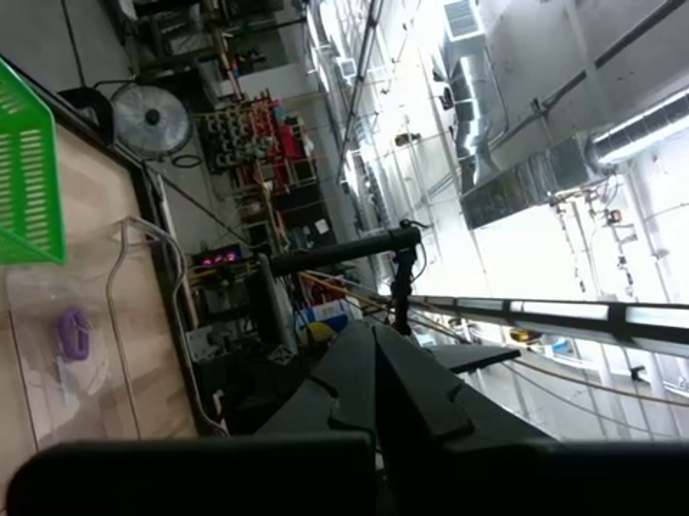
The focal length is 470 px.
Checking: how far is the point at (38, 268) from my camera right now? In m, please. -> 0.429m.
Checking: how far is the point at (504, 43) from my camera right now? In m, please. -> 3.427m.
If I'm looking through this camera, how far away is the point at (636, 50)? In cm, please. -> 241.0cm.
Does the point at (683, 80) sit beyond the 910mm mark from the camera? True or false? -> True.
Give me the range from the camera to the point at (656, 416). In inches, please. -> 108.6in.
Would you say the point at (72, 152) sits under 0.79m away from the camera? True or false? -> True.
